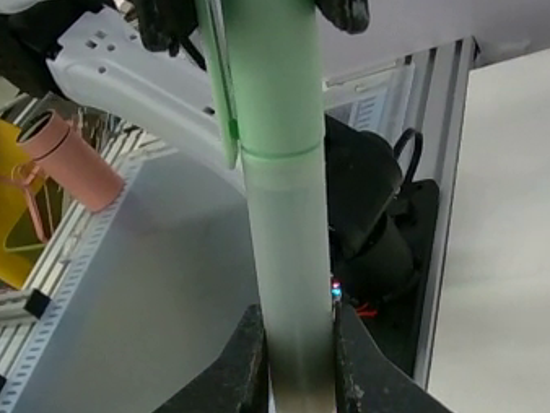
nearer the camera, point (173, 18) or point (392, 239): point (173, 18)
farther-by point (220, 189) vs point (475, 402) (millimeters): 348
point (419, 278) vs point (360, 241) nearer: point (360, 241)
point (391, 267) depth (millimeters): 467
